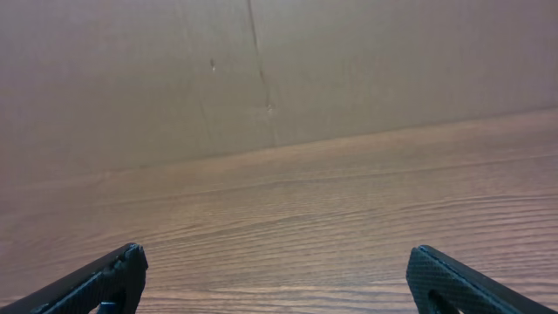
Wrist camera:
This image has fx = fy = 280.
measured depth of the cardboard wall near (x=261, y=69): 58.6 cm
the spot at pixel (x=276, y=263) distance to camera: 33.8 cm
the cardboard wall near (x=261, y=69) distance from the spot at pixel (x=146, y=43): 24.9 cm
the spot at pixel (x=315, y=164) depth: 53.9 cm
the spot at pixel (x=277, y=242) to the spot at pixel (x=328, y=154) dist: 24.4 cm
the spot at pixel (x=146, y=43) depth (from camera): 58.8 cm
